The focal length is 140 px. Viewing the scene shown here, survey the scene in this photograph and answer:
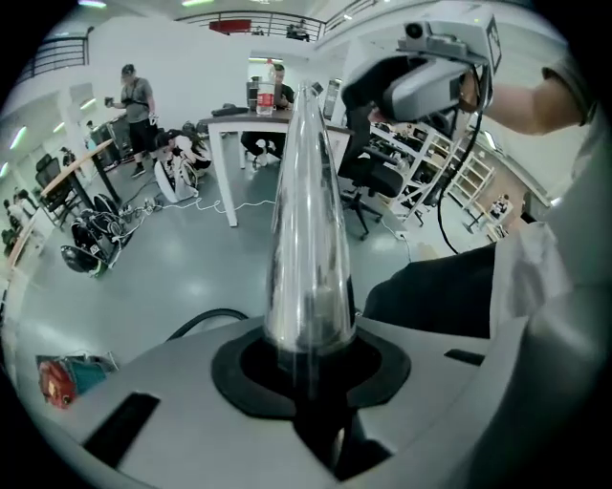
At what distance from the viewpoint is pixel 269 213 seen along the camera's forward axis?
1.240m

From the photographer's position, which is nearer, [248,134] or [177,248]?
[177,248]

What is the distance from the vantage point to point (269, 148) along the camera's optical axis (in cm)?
183.2

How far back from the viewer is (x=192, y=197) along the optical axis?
1217 millimetres

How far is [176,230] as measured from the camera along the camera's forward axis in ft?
3.123

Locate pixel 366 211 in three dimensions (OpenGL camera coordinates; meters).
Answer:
(0.671, 0.336, -1.533)

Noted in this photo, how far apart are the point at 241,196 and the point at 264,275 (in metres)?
0.889

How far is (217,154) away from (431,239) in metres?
2.844

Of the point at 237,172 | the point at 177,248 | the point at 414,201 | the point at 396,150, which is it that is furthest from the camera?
the point at 414,201

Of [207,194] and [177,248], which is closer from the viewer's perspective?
[177,248]

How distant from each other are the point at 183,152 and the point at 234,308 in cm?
155.2

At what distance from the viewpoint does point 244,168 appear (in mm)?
1706

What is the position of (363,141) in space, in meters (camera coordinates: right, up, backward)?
(0.477, 0.833, -1.021)

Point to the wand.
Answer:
(308,219)

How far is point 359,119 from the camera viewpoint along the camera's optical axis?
850 millimetres

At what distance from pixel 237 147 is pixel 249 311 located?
2724 millimetres

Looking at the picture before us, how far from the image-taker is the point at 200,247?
2.987ft

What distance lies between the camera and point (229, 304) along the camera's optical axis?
2.414ft
